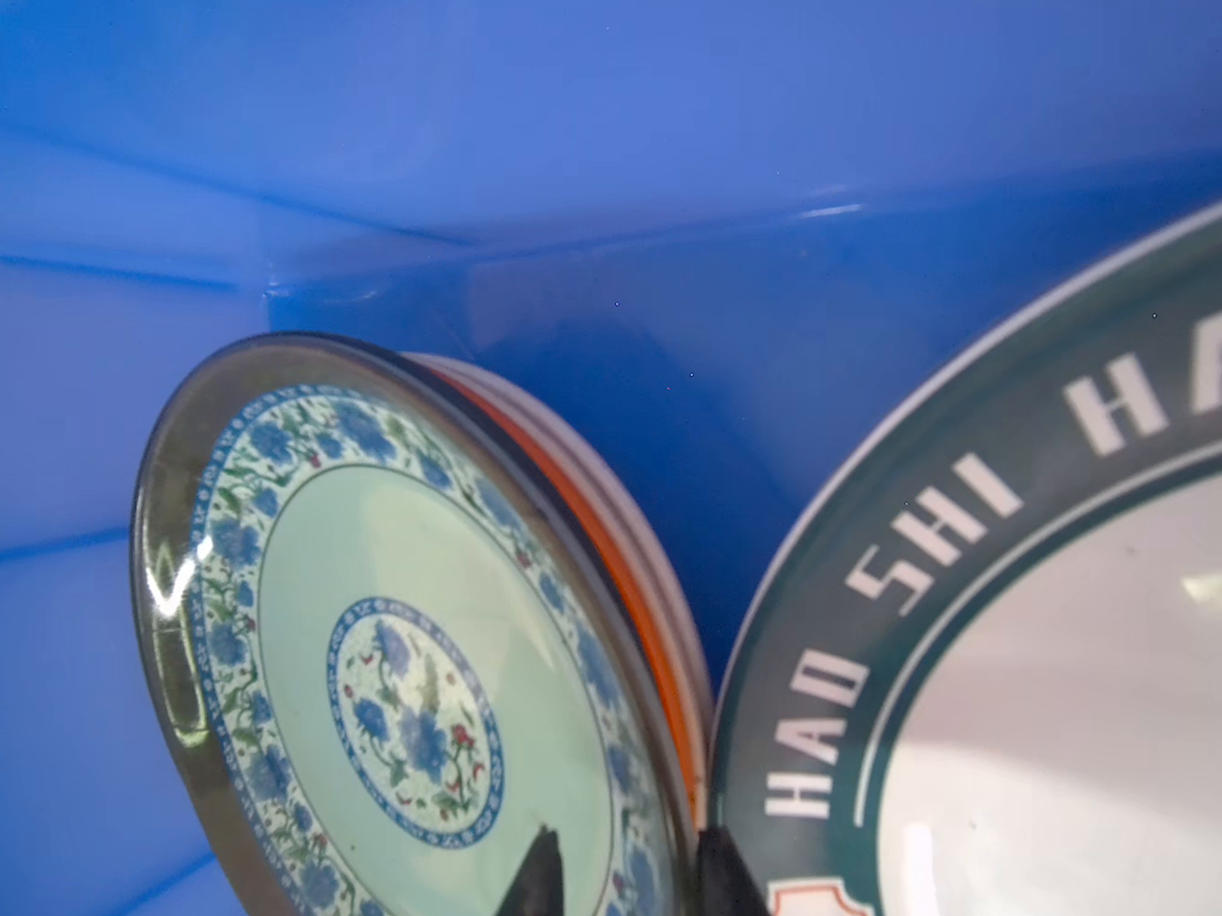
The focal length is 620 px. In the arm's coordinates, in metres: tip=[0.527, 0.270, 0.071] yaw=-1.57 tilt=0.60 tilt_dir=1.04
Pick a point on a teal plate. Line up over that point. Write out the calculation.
Teal plate: at (409, 662)
Spot straight below the gripper: (646, 831)
Gap right in the image ≈ -0.061 m
Gap up in the image ≈ 0.013 m
Image right, in the arm's axes = (cos(yaw), sin(yaw)) = (cos(-1.57), sin(-1.57)) = (0.001, -1.000)
Image up, in the arm's axes = (-sin(yaw), cos(yaw)) = (1.000, 0.001)
Move = gap right · image right + gap up · image up = -0.061 · (0.001, -1.000) + 0.013 · (1.000, 0.001) = (0.013, 0.061) m
New position = tip + move = (0.527, 0.270) + (0.013, 0.061) = (0.540, 0.331) m
Length of the move = √(0.013² + 0.061²) = 0.062 m
Lined up to begin with (within 0.02 m)? 0.062 ≥ 0.02, so no
